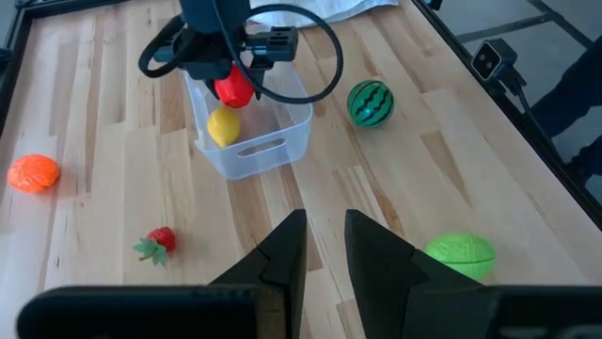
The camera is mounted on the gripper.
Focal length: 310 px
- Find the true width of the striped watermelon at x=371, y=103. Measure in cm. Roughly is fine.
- 6 centimeters or so.
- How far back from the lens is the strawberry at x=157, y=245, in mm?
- Its depth is about 331 millimeters.
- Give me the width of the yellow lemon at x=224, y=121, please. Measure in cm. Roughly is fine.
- That'd be about 4 centimeters.
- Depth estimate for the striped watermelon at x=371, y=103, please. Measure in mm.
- It's about 395 millimeters away.
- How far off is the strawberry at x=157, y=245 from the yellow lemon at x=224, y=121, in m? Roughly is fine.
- I get 0.16 meters.
